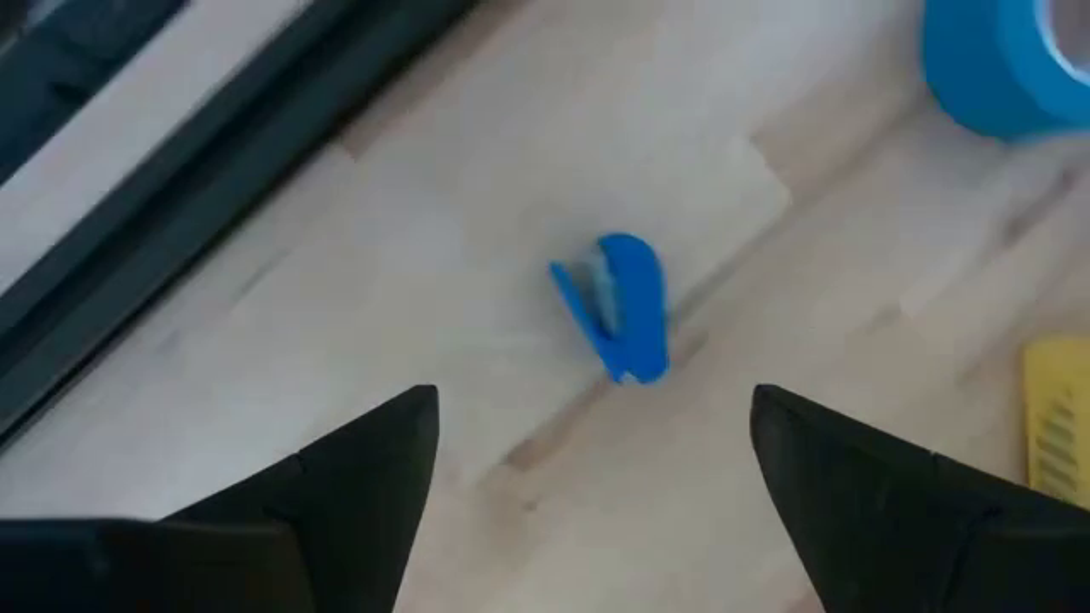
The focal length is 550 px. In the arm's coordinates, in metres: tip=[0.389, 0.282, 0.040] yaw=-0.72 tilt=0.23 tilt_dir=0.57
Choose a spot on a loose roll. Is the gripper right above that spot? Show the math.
Loose roll: at (1009, 70)
Where the gripper would land: (574, 359)
Error right in the image ≈ 0.104 m
Error up in the image ≈ 0.074 m
Image right, in the arm's axes = (cos(yaw), sin(yaw)) = (cos(-0.72), sin(-0.72)) = (0.752, -0.659)
Image up, in the arm's axes = (-sin(yaw), cos(yaw)) = (0.659, 0.752)
Move = error right × image right + error up × image up = 0.104 × (0.752, -0.659) + 0.074 × (0.659, 0.752) = (0.127, -0.013) m
Target = tip + move = (0.389, 0.282) + (0.127, -0.013) = (0.516, 0.269) m
Distance to move = √(0.127² + (-0.013)²) = 0.128 m
Lined up (within 0.02 m)? 0.128 ≥ 0.02, so no
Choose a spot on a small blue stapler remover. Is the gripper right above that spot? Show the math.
Small blue stapler remover: at (613, 307)
Where the gripper would land: (574, 359)
Error right in the image ≈ 0.008 m
Error up in the image ≈ 0.016 m
Image right, in the arm's axes = (cos(yaw), sin(yaw)) = (cos(-0.72), sin(-0.72)) = (0.752, -0.659)
Image up, in the arm's axes = (-sin(yaw), cos(yaw)) = (0.659, 0.752)
Move = error right × image right + error up × image up = 0.008 × (0.752, -0.659) + 0.016 × (0.659, 0.752) = (0.017, 0.007) m
Target = tip + move = (0.389, 0.282) + (0.017, 0.007) = (0.406, 0.289) m
Distance to move = √(0.017² + 0.007²) = 0.018 m
Lined up (within 0.02 m)? 0.018 < 0.02, so yes
